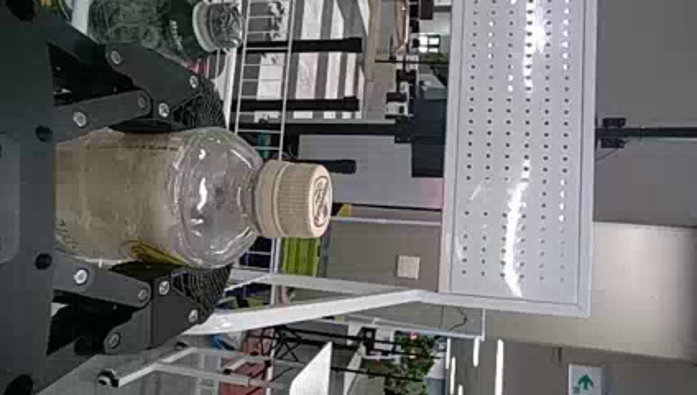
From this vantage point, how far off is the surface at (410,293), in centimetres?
roughly 47.4 cm

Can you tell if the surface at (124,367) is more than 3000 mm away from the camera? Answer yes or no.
no

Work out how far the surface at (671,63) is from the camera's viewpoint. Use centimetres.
roughly 239.8 cm

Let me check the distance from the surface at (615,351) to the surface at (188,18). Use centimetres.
roughly 237.0 cm

